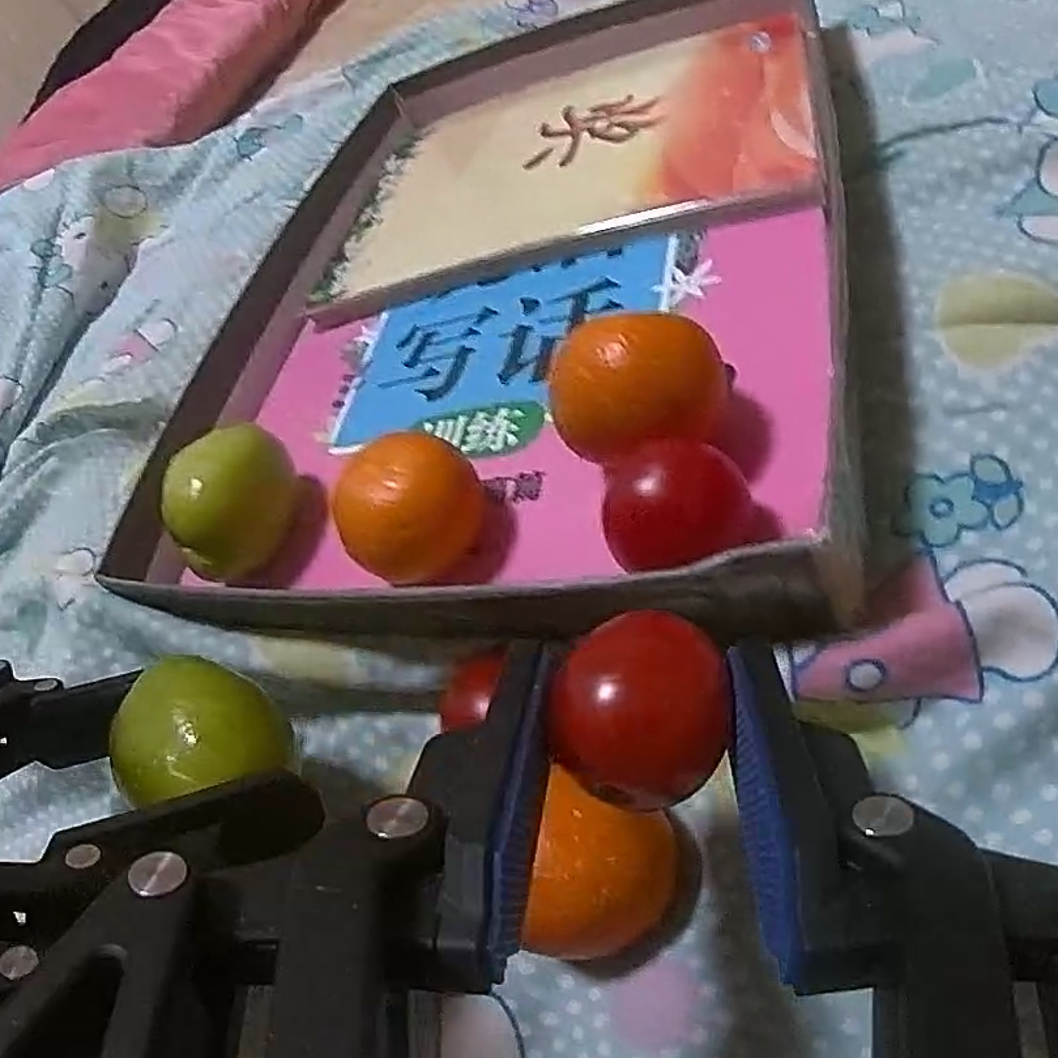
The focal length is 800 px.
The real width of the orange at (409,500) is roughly 3.7cm.
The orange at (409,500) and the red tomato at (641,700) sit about 9.8cm from each other.
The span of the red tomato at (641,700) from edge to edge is 2.7cm.
